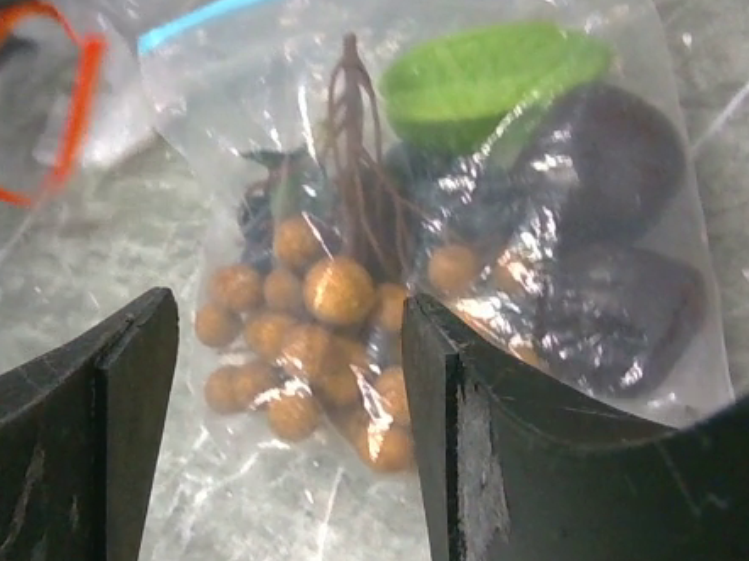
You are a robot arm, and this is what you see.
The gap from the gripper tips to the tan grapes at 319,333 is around 5 inches.
